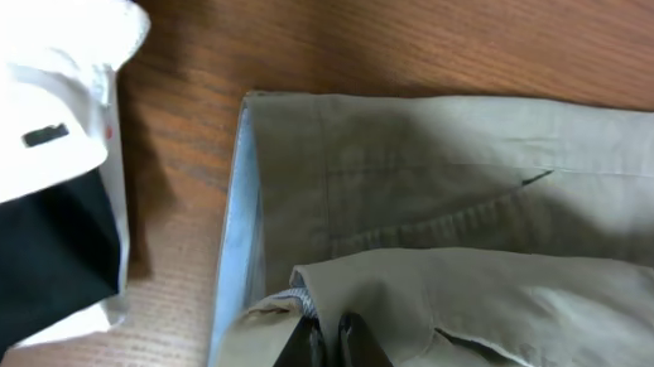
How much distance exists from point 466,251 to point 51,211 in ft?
0.60

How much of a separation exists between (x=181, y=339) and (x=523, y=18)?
281 millimetres

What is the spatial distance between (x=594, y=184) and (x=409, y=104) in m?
0.13

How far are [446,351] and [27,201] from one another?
0.17 m

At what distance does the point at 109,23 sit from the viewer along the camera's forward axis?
133mm

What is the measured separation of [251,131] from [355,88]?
0.07 m

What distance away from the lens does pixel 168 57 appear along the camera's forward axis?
0.720 feet

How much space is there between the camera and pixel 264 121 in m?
0.22

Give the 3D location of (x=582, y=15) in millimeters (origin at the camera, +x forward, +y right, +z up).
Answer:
(271, 171, 112)

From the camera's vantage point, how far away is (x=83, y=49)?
0.428 feet

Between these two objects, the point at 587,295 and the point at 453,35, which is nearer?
the point at 587,295

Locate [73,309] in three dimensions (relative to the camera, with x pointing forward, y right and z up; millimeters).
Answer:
(148, -92, -46)

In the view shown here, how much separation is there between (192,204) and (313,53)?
0.11 metres

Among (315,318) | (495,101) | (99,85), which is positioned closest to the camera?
(315,318)

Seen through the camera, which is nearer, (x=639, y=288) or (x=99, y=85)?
(x=99, y=85)

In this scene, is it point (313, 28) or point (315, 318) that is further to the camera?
point (313, 28)

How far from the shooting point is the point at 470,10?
25.5 centimetres

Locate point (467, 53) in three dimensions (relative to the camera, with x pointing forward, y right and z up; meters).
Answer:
(0.253, 0.087, 0.081)

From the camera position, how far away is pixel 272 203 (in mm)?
216

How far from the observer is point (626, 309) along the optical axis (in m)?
0.22

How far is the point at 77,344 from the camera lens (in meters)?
0.20

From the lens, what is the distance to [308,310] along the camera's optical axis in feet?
0.30

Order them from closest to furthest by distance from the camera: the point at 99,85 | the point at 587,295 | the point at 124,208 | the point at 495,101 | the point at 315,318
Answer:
the point at 315,318 → the point at 99,85 → the point at 124,208 → the point at 587,295 → the point at 495,101
